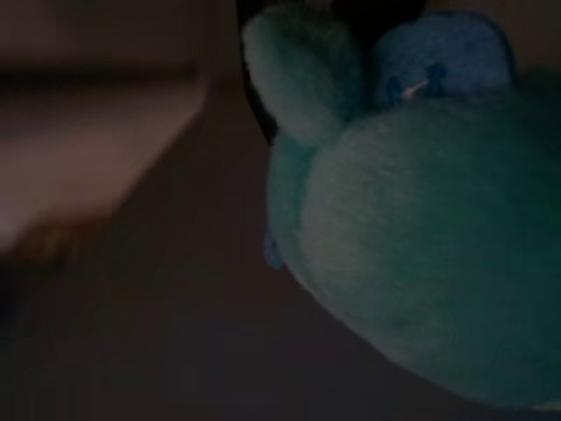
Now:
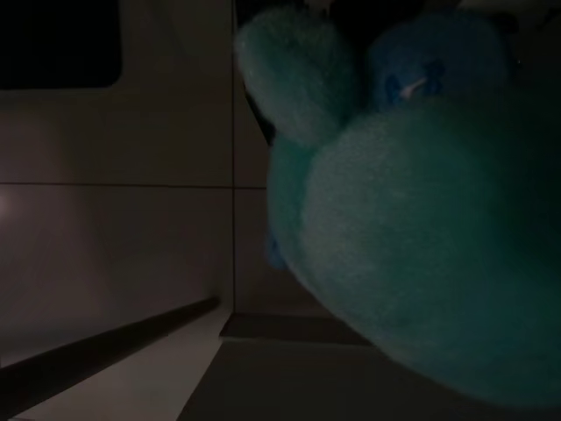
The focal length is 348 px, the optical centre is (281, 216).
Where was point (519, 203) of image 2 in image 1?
on the gripper
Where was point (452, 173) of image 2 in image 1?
on the gripper
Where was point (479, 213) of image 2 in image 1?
on the gripper
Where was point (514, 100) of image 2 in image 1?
on the gripper
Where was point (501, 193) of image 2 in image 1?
on the gripper
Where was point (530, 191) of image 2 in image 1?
on the gripper
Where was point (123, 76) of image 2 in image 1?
out of view
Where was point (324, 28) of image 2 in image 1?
on the gripper
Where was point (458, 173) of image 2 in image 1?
on the gripper
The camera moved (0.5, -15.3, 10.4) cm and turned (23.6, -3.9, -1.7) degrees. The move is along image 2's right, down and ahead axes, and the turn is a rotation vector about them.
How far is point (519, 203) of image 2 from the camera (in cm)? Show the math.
Match in image 1: it moves with the camera, so can't triangulate
Depth by eye: about 5.7 cm
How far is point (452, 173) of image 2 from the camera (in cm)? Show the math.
Match in image 1: it moves with the camera, so can't triangulate
Depth by eye: about 6.0 cm
